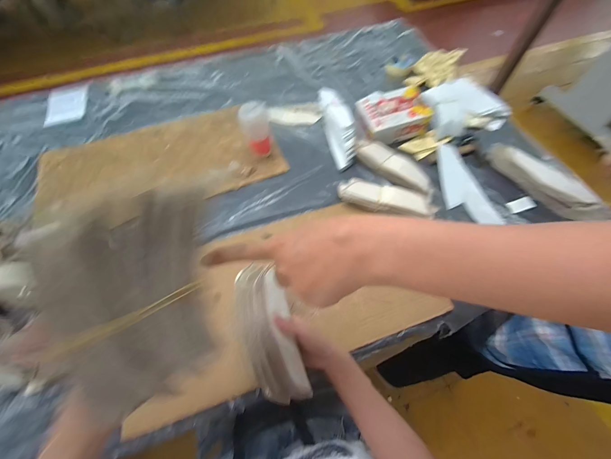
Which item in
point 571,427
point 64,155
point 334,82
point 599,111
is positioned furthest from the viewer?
point 599,111

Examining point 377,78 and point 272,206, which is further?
point 377,78

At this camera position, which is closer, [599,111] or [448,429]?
[448,429]

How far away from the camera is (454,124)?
0.647 meters

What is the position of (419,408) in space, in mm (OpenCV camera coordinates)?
(449, 702, 1026)

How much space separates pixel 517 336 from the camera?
0.507m

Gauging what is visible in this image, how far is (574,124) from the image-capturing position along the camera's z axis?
1.659 m

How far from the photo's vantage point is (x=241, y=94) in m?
0.790

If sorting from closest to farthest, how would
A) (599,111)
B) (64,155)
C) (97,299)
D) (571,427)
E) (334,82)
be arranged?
(97,299) → (64,155) → (334,82) → (571,427) → (599,111)

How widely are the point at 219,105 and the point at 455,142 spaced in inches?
25.62

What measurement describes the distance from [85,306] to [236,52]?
0.974 m

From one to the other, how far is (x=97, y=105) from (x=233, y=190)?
52.3cm

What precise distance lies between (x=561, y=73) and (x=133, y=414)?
9.029 feet

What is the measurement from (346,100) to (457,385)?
44.54 inches

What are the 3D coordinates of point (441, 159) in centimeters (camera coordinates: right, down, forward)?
(32.5, -16.8, 62.5)

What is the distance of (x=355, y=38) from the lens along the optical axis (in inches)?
35.39

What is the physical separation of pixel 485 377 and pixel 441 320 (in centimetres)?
83.5

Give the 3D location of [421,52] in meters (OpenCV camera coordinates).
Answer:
(0.386, -0.587, 0.870)

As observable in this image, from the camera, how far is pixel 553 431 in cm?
97.9

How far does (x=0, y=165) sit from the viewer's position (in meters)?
0.631

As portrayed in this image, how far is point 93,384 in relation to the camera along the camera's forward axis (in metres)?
0.199

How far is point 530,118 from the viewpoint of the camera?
1919mm

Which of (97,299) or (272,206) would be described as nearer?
(97,299)
